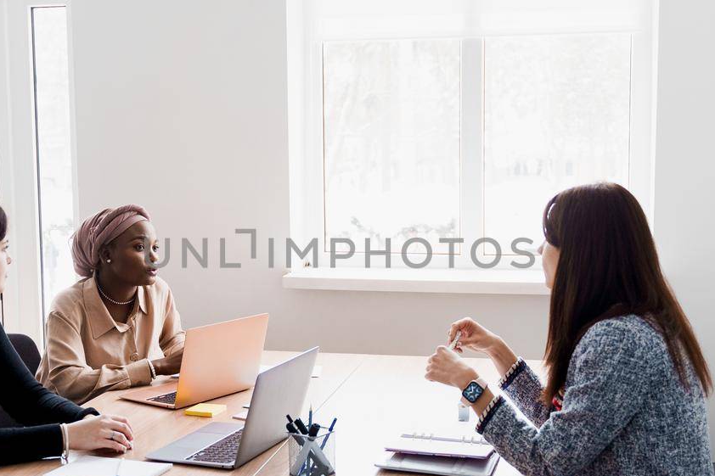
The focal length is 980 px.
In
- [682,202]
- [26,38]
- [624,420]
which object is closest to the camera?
[624,420]

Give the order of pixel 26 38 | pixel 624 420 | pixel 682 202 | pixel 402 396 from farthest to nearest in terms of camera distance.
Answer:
pixel 26 38, pixel 682 202, pixel 402 396, pixel 624 420

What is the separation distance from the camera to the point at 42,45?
14.7ft

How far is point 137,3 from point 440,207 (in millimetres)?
1527

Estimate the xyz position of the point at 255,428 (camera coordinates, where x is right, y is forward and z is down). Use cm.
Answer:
(-23, 215, 42)

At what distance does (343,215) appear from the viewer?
4.27 metres

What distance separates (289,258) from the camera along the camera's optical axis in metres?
4.06

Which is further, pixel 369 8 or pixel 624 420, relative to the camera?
pixel 369 8

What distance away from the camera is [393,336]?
4.00 m

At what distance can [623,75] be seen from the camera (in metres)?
3.98

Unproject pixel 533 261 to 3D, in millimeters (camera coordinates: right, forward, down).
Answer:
(734, 4094, 100)

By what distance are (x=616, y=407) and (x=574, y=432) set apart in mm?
92

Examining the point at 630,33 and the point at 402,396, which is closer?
the point at 402,396

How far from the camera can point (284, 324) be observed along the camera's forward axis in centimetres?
408

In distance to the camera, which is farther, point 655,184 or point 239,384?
point 655,184

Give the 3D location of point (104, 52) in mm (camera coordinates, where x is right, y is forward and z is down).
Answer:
(-1067, 4100, -782)

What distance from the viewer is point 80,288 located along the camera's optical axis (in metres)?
3.06

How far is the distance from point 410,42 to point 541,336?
134 cm

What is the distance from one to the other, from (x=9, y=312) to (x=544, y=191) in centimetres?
254

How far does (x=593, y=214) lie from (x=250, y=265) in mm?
2308

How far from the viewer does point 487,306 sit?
390 cm

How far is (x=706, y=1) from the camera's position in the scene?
3.59 meters

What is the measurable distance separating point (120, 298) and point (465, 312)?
146 cm
